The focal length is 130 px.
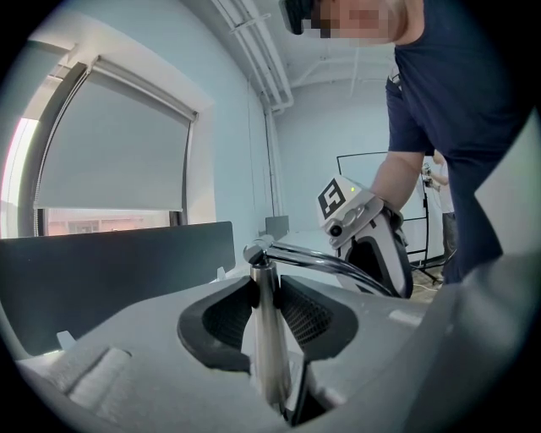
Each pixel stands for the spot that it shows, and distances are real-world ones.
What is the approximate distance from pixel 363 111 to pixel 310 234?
7.599ft

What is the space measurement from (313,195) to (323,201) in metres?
1.68

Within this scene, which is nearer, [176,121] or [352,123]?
[176,121]

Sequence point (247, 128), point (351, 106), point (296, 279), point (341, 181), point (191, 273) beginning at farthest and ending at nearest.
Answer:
point (351, 106) > point (247, 128) > point (191, 273) > point (341, 181) > point (296, 279)

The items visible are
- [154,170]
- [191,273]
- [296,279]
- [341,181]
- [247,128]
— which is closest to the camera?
[296,279]

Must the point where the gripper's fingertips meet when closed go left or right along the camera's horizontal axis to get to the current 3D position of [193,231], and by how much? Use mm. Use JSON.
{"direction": "left", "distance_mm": 284}

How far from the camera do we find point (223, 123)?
28.86 inches

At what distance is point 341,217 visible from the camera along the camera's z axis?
0.18 m

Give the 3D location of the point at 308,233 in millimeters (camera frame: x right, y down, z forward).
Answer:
(476, 232, 1538)

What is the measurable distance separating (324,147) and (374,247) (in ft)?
6.75

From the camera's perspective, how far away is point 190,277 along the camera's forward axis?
15.04 inches

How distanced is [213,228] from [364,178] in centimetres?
176.3

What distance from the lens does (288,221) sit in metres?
1.74

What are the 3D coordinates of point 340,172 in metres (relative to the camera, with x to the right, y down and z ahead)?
(0.901, -0.554, 1.466)

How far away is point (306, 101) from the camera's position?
1.78 metres

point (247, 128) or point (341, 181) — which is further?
point (247, 128)

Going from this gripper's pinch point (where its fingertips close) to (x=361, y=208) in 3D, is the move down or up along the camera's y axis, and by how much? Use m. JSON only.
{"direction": "up", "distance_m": 0.063}

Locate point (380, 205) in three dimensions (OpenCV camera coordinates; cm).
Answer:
(14.2, -1.3, 13.3)

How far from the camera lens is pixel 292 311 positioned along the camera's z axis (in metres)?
0.09

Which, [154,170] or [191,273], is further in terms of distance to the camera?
[154,170]

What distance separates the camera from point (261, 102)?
1.61 m

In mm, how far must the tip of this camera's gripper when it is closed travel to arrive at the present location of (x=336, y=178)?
176

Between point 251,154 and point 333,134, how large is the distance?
4.809 ft

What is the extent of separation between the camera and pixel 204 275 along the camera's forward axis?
1.441 feet

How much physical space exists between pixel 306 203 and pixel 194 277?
1.67 metres

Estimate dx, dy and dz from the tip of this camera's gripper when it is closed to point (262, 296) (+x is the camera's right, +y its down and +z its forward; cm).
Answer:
(-1.5, 1.9, -0.8)

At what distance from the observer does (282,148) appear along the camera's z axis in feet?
6.20
